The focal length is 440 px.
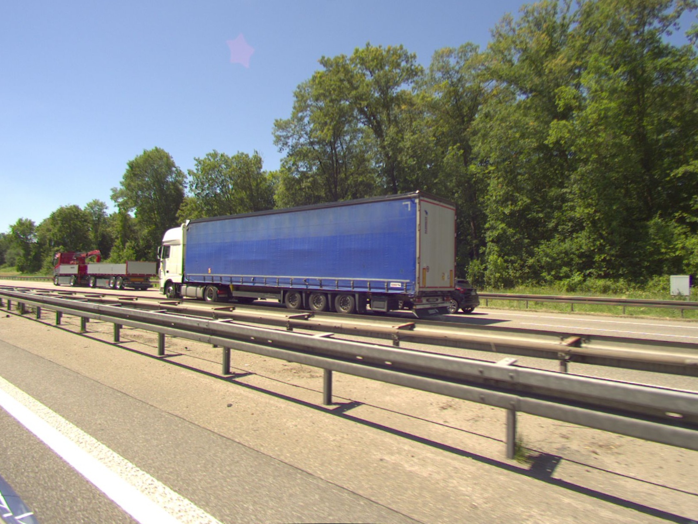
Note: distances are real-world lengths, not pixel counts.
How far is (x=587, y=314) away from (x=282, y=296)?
43.2ft

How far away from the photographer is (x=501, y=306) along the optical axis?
1389 centimetres

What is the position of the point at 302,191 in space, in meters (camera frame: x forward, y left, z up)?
(54.21, 5.80, 8.64)

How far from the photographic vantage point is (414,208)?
1355cm

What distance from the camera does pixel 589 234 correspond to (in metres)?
33.3

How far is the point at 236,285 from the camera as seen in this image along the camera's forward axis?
18993mm

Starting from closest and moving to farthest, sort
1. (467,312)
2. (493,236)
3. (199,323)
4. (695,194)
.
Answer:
(199,323)
(493,236)
(467,312)
(695,194)

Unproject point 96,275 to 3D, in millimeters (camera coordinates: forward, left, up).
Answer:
(40913, 24244, -1252)

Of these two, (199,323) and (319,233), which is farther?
(319,233)

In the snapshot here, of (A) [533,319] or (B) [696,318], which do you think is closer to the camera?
(A) [533,319]

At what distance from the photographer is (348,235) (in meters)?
15.2

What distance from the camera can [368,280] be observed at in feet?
47.5

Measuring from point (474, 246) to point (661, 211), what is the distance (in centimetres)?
3462

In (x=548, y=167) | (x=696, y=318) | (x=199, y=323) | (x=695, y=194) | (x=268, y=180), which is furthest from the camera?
(x=268, y=180)

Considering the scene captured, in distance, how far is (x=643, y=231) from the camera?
36.5 m

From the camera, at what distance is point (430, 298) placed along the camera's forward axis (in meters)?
13.6

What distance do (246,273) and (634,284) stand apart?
2721 centimetres

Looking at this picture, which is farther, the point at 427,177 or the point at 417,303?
the point at 427,177

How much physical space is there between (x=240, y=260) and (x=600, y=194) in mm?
28152

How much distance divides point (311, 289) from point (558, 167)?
110 ft

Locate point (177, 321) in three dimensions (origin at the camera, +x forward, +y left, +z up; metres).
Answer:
(12.64, 5.05, -1.69)

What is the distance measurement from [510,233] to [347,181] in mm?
44103

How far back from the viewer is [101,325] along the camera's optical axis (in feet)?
37.6
